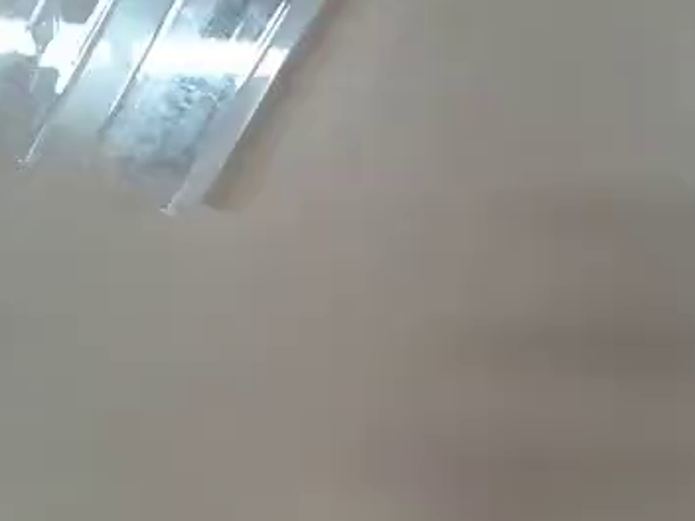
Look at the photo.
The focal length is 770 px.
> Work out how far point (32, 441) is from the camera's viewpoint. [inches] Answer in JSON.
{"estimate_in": 26.0}
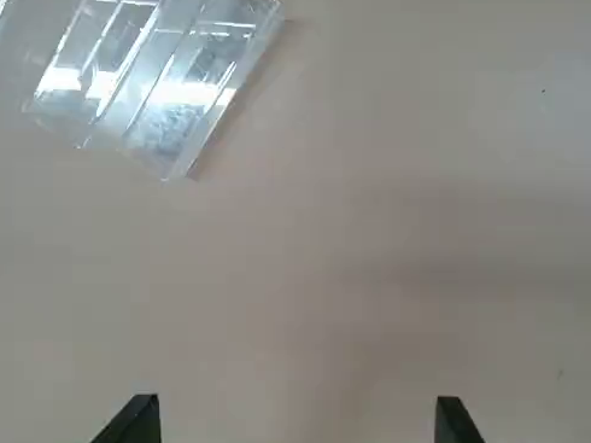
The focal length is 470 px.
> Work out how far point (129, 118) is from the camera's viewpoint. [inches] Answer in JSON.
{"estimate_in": 23.7}
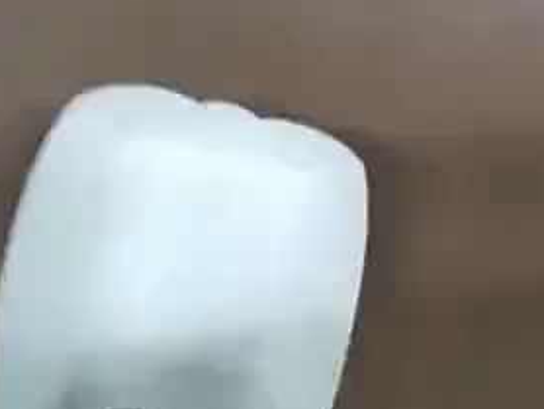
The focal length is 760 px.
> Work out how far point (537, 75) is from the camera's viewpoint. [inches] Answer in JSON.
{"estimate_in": 9.4}
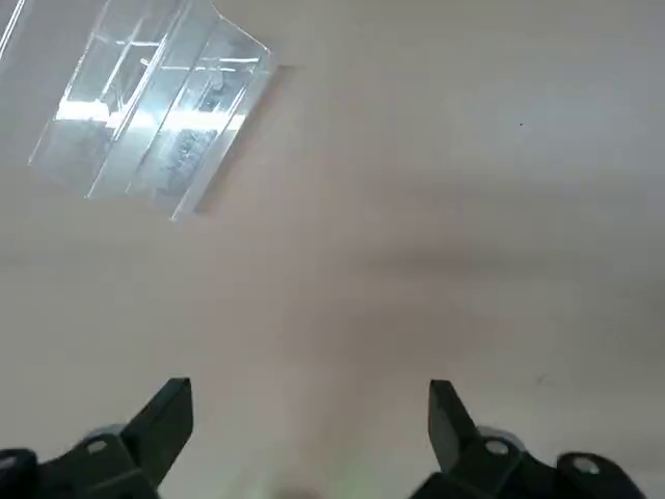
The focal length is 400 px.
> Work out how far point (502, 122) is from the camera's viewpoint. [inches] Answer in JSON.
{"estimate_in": 21.0}
